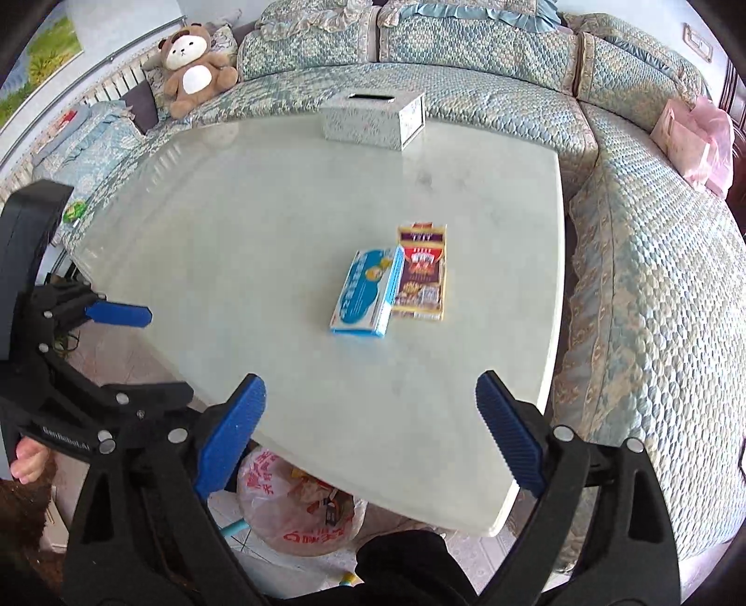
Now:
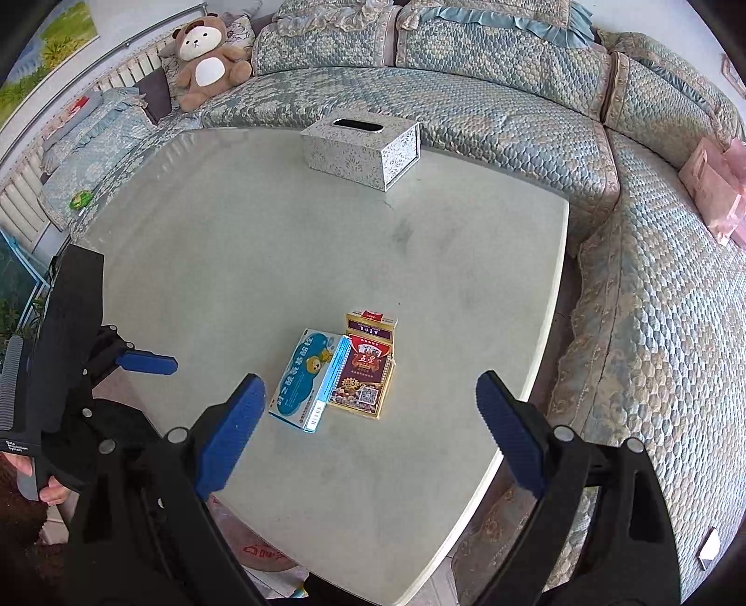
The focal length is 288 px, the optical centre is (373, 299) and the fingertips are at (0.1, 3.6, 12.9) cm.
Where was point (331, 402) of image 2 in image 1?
[396, 305]
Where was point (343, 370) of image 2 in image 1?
[402, 277]
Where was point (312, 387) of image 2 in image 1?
[377, 291]
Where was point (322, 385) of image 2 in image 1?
[387, 287]
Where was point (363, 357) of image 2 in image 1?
[418, 265]
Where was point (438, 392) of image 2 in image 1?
[488, 294]
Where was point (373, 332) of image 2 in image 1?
[425, 238]
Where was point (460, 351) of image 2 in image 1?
[498, 259]
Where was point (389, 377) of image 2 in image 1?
[444, 279]
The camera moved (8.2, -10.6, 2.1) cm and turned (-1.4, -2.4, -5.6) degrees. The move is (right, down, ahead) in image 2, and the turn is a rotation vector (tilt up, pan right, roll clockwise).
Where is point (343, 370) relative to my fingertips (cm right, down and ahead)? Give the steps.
Match in image 1: (402, 277)
Lens distortion: small
Corrected for the turn = (402, 277) rotated by (1.4, 2.4, 5.6) degrees = (417, 273)
Shift in y = 273 − 370 = -97 px
Pixels from centre = 273 − 299 = -26 px
Depth = (focal length × move down − pixels from centre × move ahead) / shift = (288 × (-10.6) − (-26) × 2.1) / (-97) = (-3052.8 − (-54.6)) / (-97) = -2998.2 / (-97) = 30.9 cm
Right of the camera ≈ -3.4 cm
Down from the camera ≈ 7.9 cm
From the fingertips = (right, down, depth) − fingertips = (-3.4, 7.9, 30.9) − (0.1, 3.6, 12.9) = (-3.5, 4.3, 18.0) cm
Would closing now pinch that exact spot? no
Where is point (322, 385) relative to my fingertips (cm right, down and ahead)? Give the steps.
Match in image 1: (387, 287)
Lens distortion: small
Corrected for the turn = (387, 287) rotated by (1.4, 2.4, 5.6) degrees = (401, 282)
Shift in y = 282 − 385 = -103 px
Pixels from centre = 282 − 299 = -17 px
Depth = (focal length × move down − pixels from centre × move ahead) / shift = (288 × (-10.6) − (-17) × 2.1) / (-103) = (-3052.8 − (-35.7)) / (-103) = -3017.1 / (-103) = 29.3 cm
Right of the camera ≈ -5.5 cm
Down from the camera ≈ 9.1 cm
From the fingertips = (right, down, depth) − fingertips = (-5.5, 9.1, 29.3) − (0.1, 3.6, 12.9) = (-5.6, 5.5, 16.4) cm
Would closing now pinch that exact spot? no
